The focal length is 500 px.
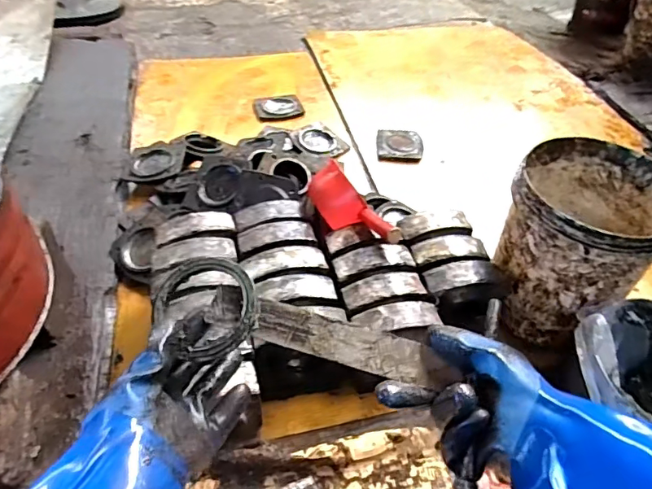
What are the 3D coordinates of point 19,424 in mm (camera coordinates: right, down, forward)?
(-477, 282, 816)

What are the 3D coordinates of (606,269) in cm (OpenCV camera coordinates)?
(47.2, 4.2, 80.6)

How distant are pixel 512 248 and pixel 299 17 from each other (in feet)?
5.276

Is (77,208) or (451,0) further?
(451,0)

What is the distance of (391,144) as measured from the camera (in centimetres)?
143.1

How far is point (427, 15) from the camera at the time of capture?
6.932 ft

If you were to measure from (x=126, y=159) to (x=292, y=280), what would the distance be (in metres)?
0.743

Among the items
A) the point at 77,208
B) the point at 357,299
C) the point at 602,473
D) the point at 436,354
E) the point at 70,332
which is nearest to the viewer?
the point at 602,473

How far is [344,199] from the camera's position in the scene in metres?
0.998

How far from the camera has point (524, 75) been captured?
174.8cm

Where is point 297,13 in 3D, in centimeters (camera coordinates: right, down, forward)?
(-11.5, -98.5, 215.3)

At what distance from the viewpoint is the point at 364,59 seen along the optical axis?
178.8cm

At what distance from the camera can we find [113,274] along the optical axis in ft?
3.603

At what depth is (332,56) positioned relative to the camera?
1790 mm

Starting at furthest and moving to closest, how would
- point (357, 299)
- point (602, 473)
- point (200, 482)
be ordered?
point (357, 299)
point (200, 482)
point (602, 473)

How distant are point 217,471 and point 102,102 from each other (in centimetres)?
117.4

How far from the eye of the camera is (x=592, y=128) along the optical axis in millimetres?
1473

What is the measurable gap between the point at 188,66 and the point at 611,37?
154.2 cm

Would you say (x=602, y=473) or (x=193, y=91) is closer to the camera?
(x=602, y=473)

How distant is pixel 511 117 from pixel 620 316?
35.32 inches

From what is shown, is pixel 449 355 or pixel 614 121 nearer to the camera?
pixel 449 355

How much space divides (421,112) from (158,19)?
119.9 centimetres

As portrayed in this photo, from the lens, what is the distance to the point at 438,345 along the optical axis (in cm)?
40.3
